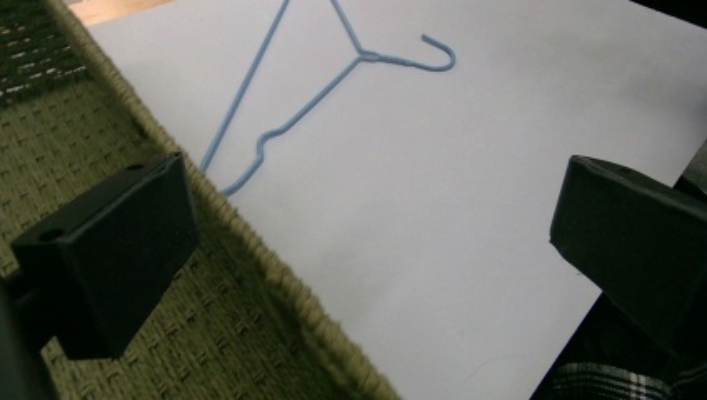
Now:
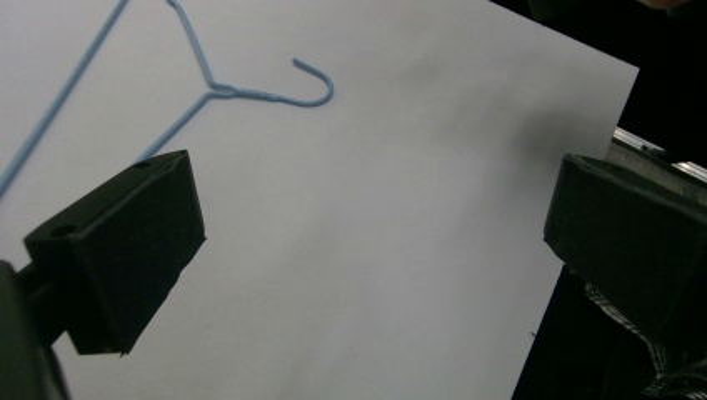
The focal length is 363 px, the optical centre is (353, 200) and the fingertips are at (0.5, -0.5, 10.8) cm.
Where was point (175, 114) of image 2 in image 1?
[335, 71]
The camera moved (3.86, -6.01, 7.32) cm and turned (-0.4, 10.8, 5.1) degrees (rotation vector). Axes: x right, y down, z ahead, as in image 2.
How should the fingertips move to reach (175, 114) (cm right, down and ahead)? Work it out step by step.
Match in image 1: (335, 71)
Lens distortion: small
Corrected for the turn = (335, 71) rotated by (0.4, -10.8, -5.1) degrees = (253, 69)
Disparity in x = 253 - 175 = 78 px
Pixels from centre = 253 - 353 = -100 px
Depth = (focal length * move right - pixels from centre * move ahead) / disparity = (363 * 3.86 - (-100) * 7.32) / 78 = (1401.18 - (-732)) / 78 = 2133.18 / 78 = 27.3 cm
Right of the camera = (x - centre x) * depth / focal length = (175 - 353) * 27.3 / 363 = -13.4 cm
Down from the camera = (y - centre y) * depth / focal length = (114 - 200) * 27.3 / 363 = -6.5 cm
From the fingertips = (right, down, depth) - fingertips = (-13.4, -6.5, 27.3) - (0.5, -0.5, 10.8) = (-13.9, -6.0, 16.5) cm
Between the fingers? no
